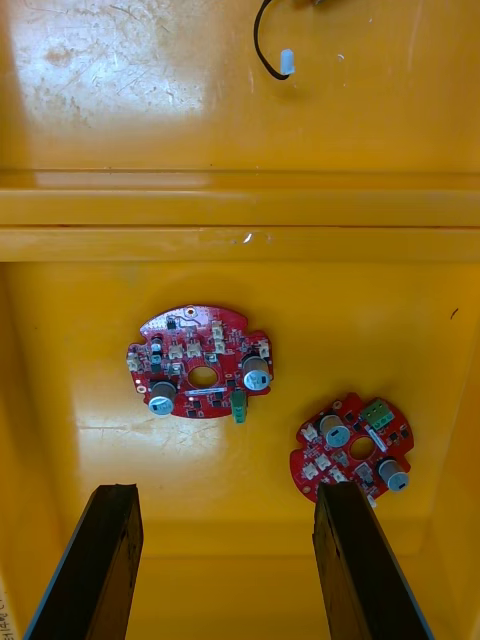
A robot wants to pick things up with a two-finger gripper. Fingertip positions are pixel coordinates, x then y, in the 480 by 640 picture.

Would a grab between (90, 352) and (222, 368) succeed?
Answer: No

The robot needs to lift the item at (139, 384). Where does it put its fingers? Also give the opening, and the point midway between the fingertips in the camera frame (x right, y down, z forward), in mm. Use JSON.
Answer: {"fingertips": [[151, 301], [175, 423]], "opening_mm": 90, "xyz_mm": [-43, 36, 256]}

